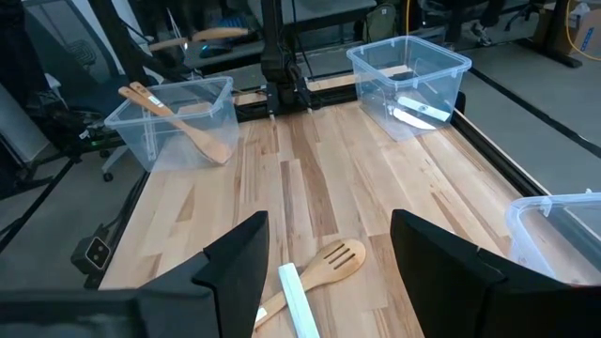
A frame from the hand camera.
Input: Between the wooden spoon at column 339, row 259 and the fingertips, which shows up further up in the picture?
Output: the fingertips
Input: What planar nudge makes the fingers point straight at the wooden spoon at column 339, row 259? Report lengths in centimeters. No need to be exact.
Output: right: 4, down: 23
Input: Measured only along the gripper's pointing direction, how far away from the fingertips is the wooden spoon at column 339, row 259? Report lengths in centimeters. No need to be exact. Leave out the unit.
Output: 29
